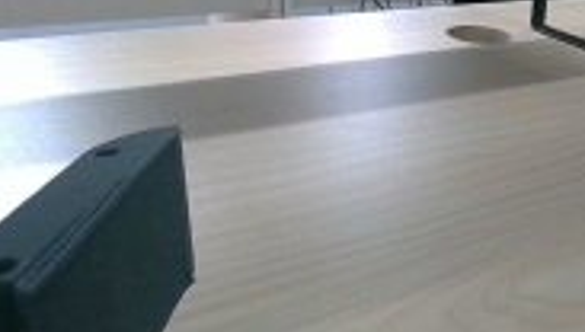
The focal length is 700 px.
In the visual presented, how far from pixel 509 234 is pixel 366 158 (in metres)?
0.070

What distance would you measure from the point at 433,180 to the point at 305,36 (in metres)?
0.191

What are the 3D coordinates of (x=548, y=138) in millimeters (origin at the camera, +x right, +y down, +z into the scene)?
(109, -11, 284)

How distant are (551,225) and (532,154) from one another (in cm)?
5.6

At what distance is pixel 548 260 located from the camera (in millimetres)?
201

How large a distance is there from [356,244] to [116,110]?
5.66 inches

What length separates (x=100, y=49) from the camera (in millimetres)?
386

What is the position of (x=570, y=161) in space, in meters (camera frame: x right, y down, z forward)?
(0.111, -0.001, 0.264)

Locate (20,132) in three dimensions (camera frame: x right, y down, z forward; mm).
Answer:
(-102, -14, 289)

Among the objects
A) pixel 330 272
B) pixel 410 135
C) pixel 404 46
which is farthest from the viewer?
pixel 404 46

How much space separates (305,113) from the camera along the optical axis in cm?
30.5

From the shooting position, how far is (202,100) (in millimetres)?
318

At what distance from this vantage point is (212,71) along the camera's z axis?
1.151 ft

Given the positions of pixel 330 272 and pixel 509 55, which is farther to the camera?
pixel 509 55

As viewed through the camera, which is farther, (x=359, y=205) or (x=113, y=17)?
(x=113, y=17)

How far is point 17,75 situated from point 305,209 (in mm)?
186

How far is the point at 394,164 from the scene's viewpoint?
26.0 centimetres

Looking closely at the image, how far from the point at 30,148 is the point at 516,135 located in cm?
19.0

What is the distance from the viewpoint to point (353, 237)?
214 millimetres

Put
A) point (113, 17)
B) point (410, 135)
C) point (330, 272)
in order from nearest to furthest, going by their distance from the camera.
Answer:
1. point (330, 272)
2. point (410, 135)
3. point (113, 17)

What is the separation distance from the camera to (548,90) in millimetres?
336

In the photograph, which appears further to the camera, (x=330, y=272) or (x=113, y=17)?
(x=113, y=17)

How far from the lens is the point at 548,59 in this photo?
389 mm
